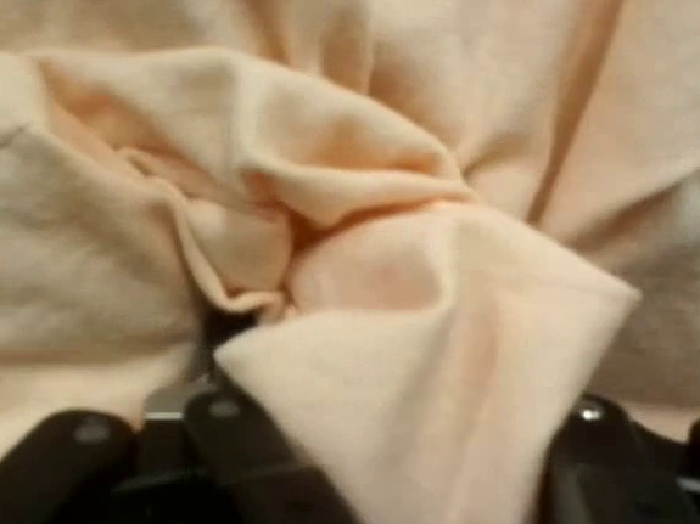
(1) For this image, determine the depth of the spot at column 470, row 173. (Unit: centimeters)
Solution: 14.9
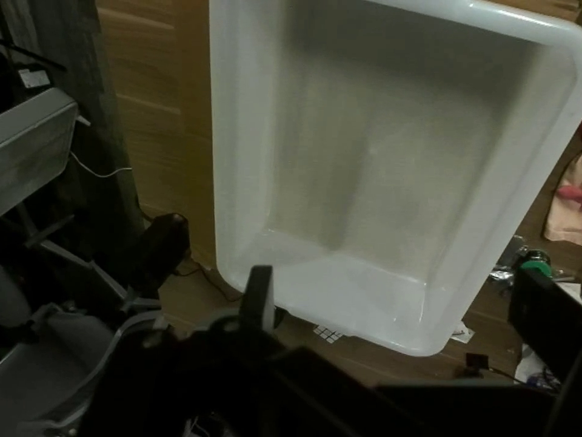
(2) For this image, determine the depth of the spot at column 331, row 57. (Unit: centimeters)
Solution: 41.8
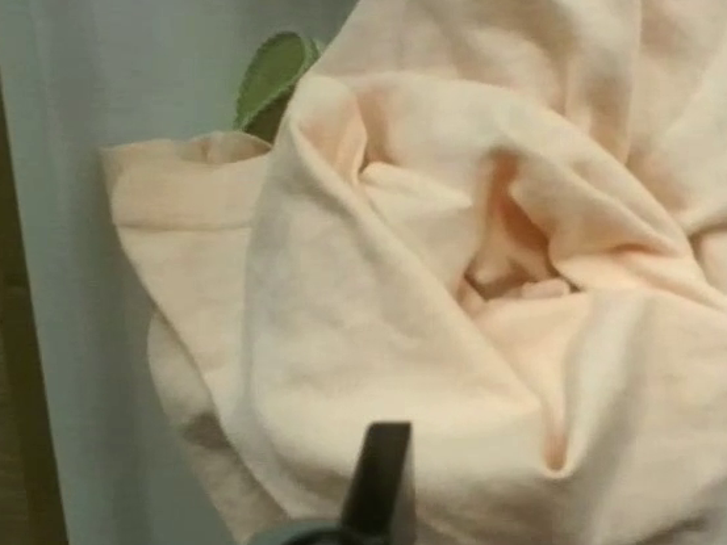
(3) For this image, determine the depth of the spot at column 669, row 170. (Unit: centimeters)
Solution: 20.3
